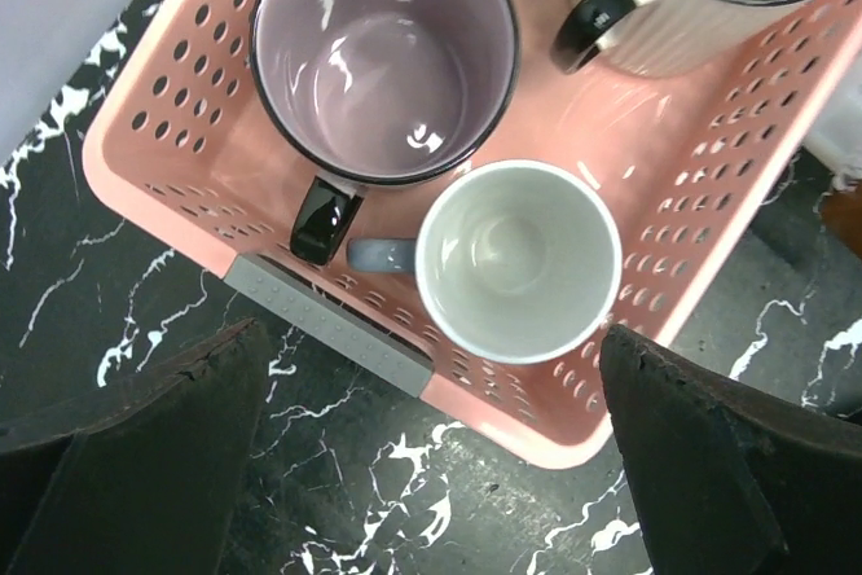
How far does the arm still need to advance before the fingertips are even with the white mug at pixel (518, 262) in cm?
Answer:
9.0 cm.
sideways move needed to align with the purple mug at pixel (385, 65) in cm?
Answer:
2.4 cm left.
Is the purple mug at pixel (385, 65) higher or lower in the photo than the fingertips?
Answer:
Higher.
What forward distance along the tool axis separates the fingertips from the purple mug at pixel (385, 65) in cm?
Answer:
15.9 cm.
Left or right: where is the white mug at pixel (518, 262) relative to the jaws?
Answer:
Right.
